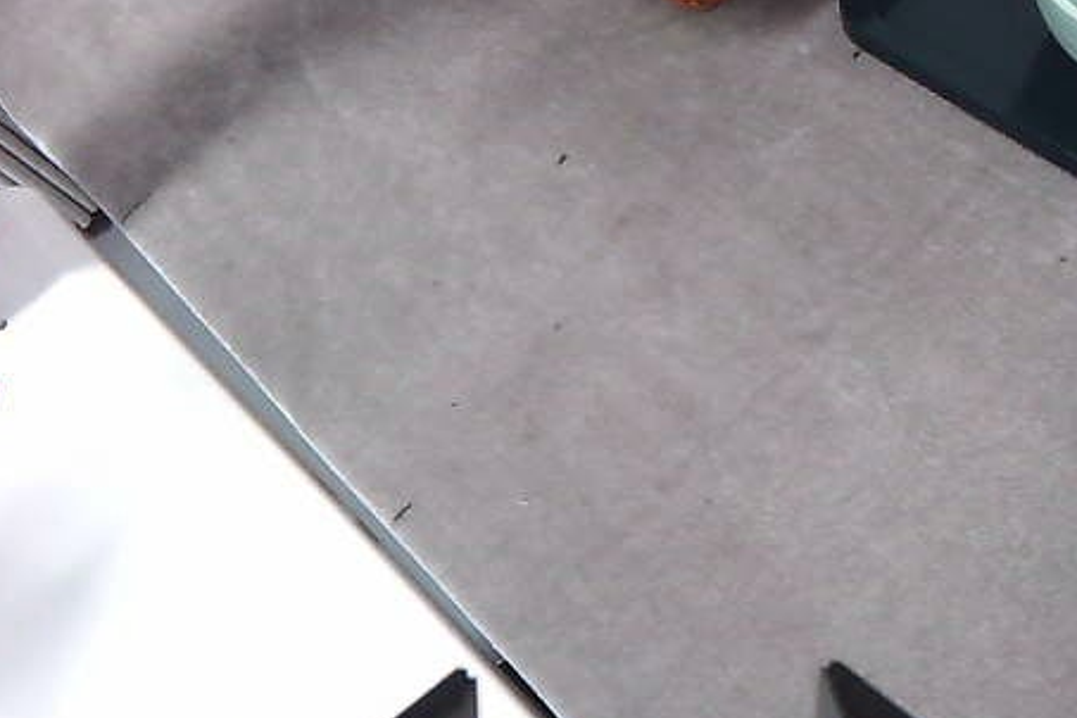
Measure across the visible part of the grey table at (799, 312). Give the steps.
Physical size ≈ 25.4 cm
Edge pixels: (466, 615), (995, 134)
Apparent size = √((995 − 466)² + (615 − 134)²) = 715 px
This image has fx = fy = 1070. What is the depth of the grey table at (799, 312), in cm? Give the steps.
Depth = focal length × physical size / apparent size = 1070 × 25.4 / 715 = 38.0 cm
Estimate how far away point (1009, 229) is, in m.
0.369
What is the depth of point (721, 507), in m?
0.362
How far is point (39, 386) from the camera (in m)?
0.474
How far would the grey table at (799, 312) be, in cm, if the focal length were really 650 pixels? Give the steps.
Depth = focal length × physical size / apparent size = 650 × 25.4 / 715 = 23.1 cm
